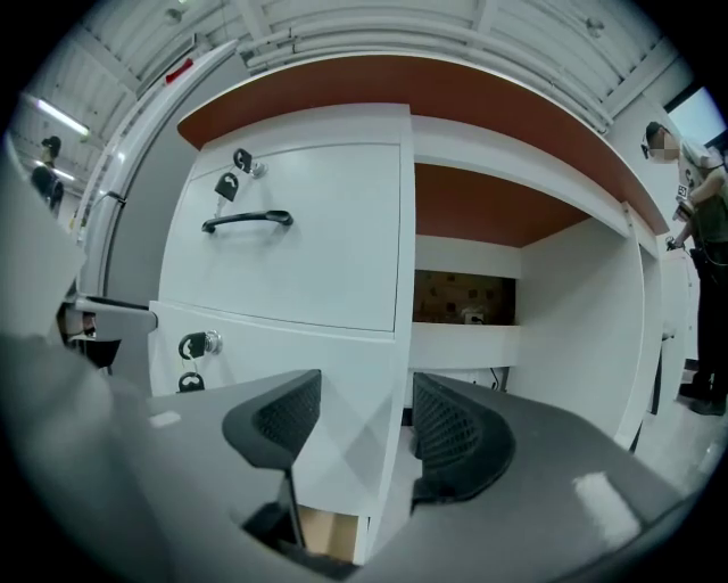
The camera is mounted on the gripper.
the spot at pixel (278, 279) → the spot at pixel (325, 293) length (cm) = 4.4
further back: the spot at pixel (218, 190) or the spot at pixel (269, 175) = spot at pixel (269, 175)
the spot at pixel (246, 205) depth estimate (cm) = 14.3
